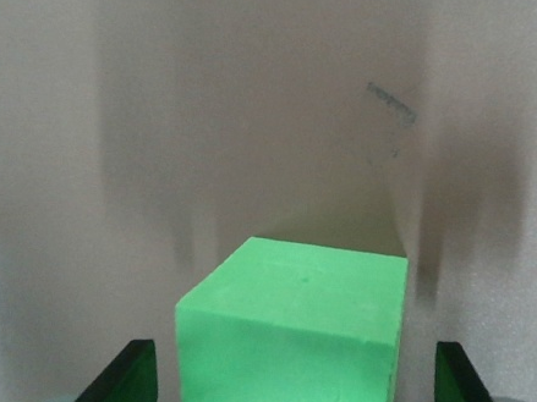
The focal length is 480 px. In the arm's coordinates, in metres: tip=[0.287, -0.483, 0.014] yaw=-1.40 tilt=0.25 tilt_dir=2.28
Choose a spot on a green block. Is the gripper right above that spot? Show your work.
Green block: pixel (290, 330)
Spot straight below the gripper: (295, 368)
Error right in the image ≈ 0.009 m
Error up in the image ≈ 0.034 m
Image right, in the arm's axes = (cos(yaw), sin(yaw)) = (cos(-1.40), sin(-1.40)) = (0.170, -0.985)
Image up, in the arm's axes = (-sin(yaw), cos(yaw)) = (0.985, 0.170)
Move = error right * image right + error up * image up = 0.009 * (0.170, -0.985) + 0.034 * (0.985, 0.170) = (0.035, -0.003) m
Goal = tip + move = (0.287, -0.483) + (0.035, -0.003) = (0.322, -0.486) m
Length of the move = sqrt(0.035^2 + (-0.003)^2) = 0.035 m
Lined up (within 0.02 m)? 0.035 >= 0.02, so no
